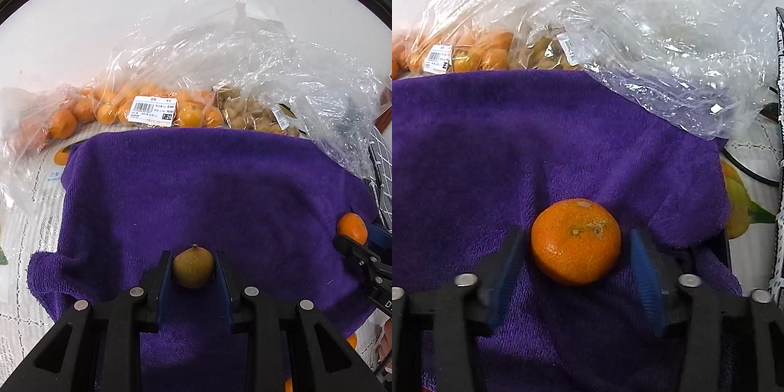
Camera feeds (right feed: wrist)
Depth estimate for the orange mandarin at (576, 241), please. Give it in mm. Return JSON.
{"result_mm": 103}
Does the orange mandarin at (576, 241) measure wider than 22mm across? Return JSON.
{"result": true}
